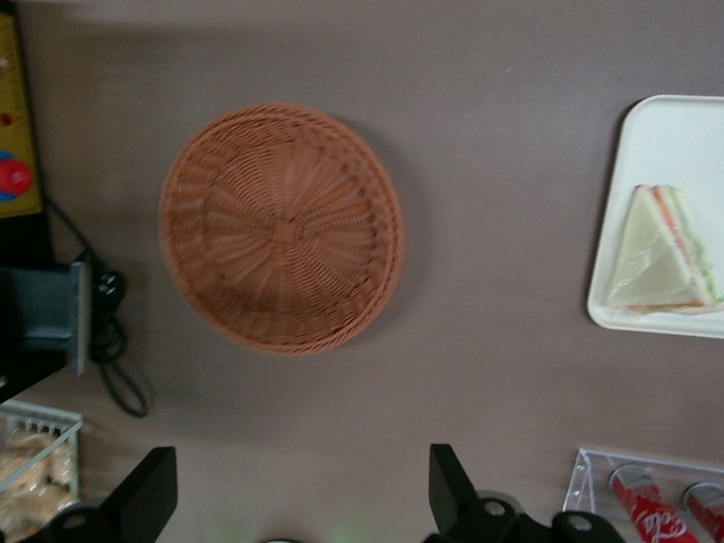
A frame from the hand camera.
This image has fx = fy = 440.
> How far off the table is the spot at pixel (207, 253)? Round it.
It's 0.02 meters up.
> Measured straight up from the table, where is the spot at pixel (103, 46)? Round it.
Its height is 0.00 meters.
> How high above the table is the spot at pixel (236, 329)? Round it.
Its height is 0.05 meters.
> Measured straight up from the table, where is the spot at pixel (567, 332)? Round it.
It's 0.00 meters up.
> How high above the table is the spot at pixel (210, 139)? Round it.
Its height is 0.05 meters.
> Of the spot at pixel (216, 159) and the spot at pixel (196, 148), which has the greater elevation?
It's the spot at pixel (196, 148).
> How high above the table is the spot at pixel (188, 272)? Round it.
It's 0.04 meters up.
